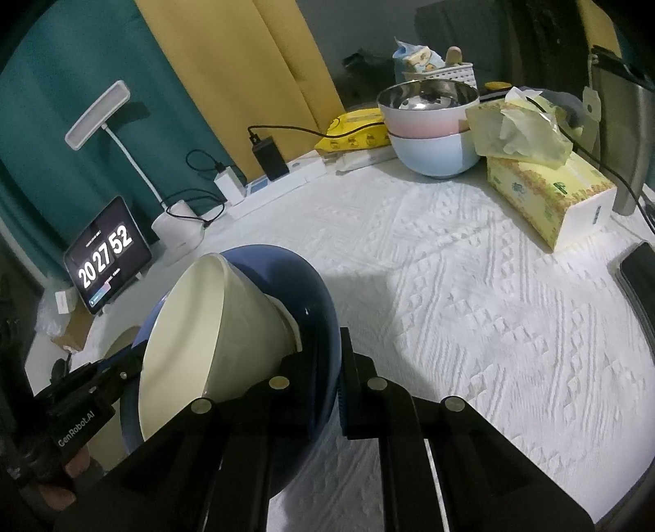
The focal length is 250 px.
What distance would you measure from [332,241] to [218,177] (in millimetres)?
234

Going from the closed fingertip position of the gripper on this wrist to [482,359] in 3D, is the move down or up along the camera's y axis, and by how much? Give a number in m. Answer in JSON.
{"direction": "down", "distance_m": 0.023}

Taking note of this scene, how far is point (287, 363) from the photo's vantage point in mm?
95

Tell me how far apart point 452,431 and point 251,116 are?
45.9 cm

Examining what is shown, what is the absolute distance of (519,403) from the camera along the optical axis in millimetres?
101

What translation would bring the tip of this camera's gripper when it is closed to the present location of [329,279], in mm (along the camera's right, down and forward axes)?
(4, -25, 107)

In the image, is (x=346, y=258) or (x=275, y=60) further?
(x=275, y=60)

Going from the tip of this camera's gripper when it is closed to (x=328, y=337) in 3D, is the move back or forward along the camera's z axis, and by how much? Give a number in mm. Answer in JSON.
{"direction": "back", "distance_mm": 26}

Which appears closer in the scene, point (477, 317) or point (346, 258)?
point (477, 317)

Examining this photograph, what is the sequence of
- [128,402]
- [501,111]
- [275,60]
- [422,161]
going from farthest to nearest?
1. [275,60]
2. [422,161]
3. [501,111]
4. [128,402]

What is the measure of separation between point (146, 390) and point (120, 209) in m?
0.480

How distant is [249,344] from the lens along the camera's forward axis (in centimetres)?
9.4

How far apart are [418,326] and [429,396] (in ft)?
0.172

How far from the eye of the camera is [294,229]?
0.320 metres

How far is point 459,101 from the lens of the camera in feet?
0.690

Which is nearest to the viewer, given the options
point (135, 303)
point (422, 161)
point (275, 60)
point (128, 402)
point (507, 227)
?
point (128, 402)

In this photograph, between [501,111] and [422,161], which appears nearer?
[501,111]

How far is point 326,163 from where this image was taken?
1.362ft

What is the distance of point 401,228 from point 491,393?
174 millimetres

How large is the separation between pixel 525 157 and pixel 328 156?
32.4 centimetres

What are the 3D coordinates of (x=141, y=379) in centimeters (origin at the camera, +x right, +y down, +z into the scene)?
(-12.1, 7.5, 12.3)

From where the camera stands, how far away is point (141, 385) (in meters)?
0.120

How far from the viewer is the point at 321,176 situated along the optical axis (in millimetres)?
397

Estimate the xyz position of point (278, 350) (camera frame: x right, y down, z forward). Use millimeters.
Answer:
(-21, 37, 108)

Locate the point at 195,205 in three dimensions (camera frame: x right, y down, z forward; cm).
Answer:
(-27.0, -12.9, 46.7)

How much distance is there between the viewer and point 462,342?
0.146m

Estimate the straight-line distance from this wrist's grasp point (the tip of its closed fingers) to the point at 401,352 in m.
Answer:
0.065
